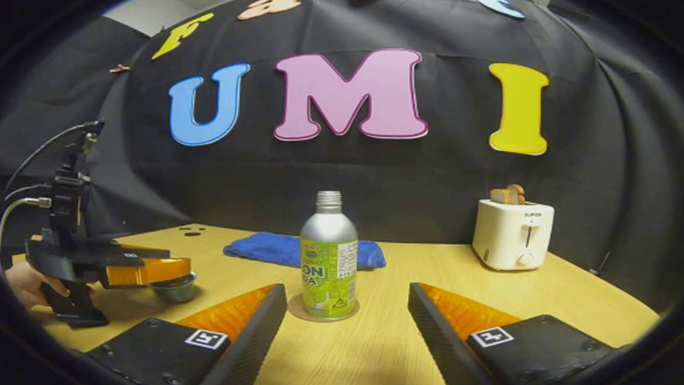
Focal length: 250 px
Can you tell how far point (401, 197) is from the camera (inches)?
around 23.3 in
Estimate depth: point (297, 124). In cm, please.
around 61.7 cm
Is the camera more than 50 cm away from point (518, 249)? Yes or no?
no
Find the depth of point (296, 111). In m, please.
around 0.611 m
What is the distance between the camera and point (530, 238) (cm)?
around 35.2 cm
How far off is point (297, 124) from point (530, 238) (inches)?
around 23.2 in
